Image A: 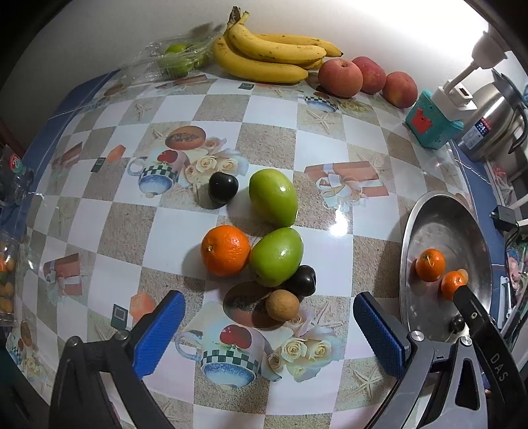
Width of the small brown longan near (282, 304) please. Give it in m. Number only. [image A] 0.027
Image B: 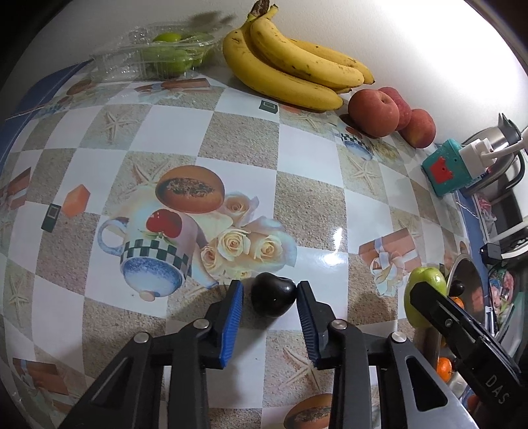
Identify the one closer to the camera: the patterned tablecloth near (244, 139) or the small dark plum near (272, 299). small dark plum
